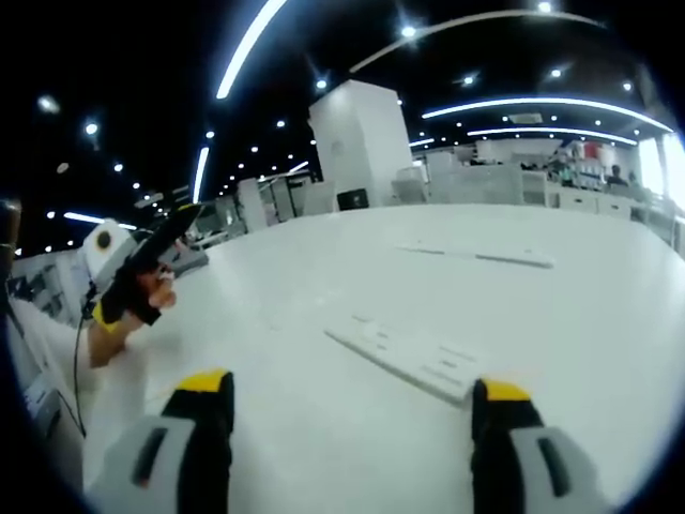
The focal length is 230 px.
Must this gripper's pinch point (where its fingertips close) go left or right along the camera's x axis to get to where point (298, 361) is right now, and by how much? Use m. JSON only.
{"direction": "left", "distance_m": 0.054}

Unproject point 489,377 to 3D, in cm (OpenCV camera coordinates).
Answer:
(8.5, 6.3, 10.9)

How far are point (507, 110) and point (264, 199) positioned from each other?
6.412 metres

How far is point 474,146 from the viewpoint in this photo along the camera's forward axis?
4451mm

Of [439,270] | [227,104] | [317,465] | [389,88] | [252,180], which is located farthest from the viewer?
[252,180]

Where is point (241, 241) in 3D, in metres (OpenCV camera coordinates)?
(-0.633, -0.188, 1.171)

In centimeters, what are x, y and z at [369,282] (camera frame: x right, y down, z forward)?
(2.3, 1.0, 28.5)

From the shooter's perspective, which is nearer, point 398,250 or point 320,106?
point 398,250

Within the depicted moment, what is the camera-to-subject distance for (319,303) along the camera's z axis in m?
0.256

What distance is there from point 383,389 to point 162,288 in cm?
27.4

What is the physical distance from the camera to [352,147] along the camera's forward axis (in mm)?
2532

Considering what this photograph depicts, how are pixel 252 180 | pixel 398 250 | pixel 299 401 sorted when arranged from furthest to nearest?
pixel 252 180, pixel 398 250, pixel 299 401

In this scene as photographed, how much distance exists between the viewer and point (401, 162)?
2.803 metres

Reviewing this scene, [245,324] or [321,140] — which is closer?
[245,324]

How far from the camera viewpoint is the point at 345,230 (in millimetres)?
682

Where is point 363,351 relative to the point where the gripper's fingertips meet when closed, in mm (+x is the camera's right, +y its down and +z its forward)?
(-3, 3, 36)

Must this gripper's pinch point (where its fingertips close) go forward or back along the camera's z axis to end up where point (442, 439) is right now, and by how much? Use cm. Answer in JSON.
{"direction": "back", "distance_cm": 4.5}

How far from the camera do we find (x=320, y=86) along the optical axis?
237.0 centimetres

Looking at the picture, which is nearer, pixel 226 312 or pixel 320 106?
pixel 226 312

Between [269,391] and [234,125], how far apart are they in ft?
13.752

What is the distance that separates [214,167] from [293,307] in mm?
5429

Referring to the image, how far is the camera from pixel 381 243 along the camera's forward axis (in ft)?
1.492

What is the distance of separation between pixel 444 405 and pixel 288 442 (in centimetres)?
9.0

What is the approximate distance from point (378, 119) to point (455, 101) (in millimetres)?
2432

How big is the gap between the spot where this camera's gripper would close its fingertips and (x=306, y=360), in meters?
0.062

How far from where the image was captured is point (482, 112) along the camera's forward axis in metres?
3.656

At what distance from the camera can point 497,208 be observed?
63.5cm
